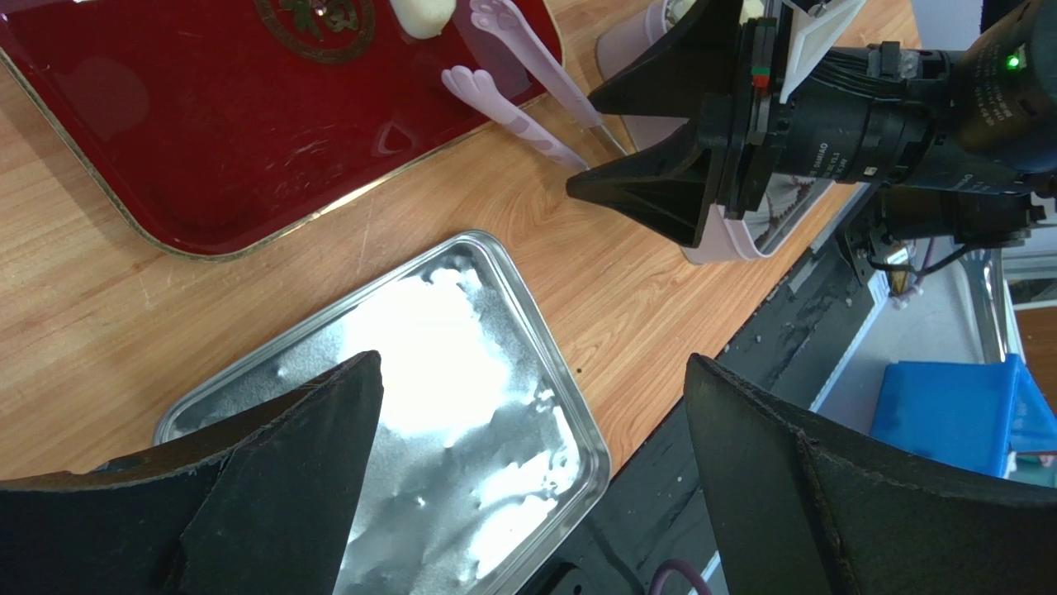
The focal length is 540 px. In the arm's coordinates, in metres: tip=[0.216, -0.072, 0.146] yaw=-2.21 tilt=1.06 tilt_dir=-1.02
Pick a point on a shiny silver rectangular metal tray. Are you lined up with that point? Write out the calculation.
Shiny silver rectangular metal tray: pixel (422, 372)
Going straight down, the gripper lands at: (377, 354)
Offset right in the image ≈ 0.024 m
Offset up in the image ≈ -0.009 m
Image right, in the arm's axes = (cos(yaw), sin(yaw)) = (cos(-2.21), sin(-2.21)) = (-0.597, -0.803)
Image up, in the arm's axes = (-sin(yaw), cos(yaw)) = (0.803, -0.597)
Move = offset right × image right + offset up × image up = 0.024 × (-0.597, -0.803) + (-0.009) × (0.803, -0.597) = (-0.022, -0.014) m
New position = tip + move = (0.216, -0.072) + (-0.022, -0.014) = (0.194, -0.086) m
Length of the move = √((-0.022)² + (-0.014)²) = 0.026 m
Lined up (within 0.02 m)? 0.026 ≥ 0.02, so no
